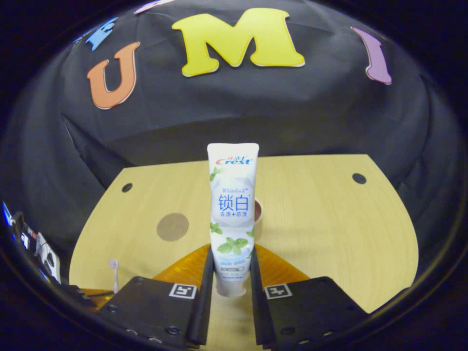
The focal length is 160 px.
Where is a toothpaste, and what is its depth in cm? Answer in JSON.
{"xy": [231, 156], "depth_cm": 10.8}
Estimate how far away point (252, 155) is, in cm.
10.9
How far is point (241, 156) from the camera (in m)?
0.108
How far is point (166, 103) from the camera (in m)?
0.366
